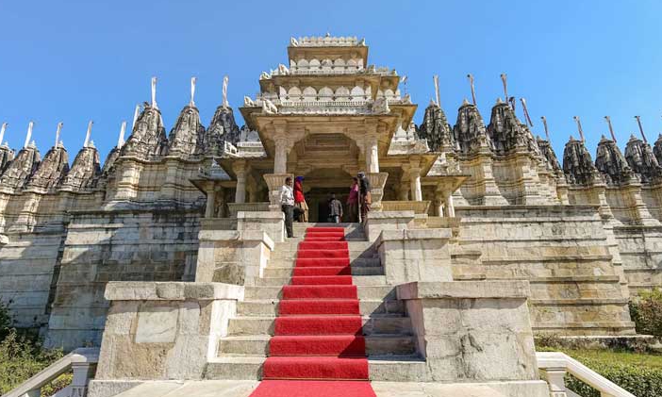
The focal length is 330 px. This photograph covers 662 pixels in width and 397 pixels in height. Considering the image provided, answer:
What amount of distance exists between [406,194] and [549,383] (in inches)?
569

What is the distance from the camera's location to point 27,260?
2253cm

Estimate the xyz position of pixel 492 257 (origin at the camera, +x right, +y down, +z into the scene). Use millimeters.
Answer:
(8252, 3033, 16855)

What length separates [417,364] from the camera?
4.03 meters

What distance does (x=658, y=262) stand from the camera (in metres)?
22.5

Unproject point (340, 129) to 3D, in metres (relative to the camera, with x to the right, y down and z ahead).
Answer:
(0.41, -2.82, 13.75)

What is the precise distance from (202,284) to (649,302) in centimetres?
2122

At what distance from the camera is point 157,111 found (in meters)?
30.2

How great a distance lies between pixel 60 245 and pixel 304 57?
1997 centimetres

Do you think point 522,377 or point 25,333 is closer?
point 522,377

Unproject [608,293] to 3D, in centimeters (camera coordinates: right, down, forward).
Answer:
(1329, 456, 1571)

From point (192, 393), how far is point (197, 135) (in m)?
28.6

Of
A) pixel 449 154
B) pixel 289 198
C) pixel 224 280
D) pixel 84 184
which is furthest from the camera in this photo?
pixel 84 184

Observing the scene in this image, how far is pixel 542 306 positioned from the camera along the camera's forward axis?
15734mm

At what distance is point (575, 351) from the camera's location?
46.0 ft

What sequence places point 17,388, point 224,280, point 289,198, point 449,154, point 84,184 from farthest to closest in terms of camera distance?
point 84,184 > point 449,154 > point 289,198 > point 224,280 > point 17,388

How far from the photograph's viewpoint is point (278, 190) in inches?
485

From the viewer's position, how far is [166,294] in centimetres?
449

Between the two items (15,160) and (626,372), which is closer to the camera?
(626,372)

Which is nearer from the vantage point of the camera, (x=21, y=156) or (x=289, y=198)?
(x=289, y=198)

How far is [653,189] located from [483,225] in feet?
84.8

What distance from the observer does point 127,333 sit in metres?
4.33

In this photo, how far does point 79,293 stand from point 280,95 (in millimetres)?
14296
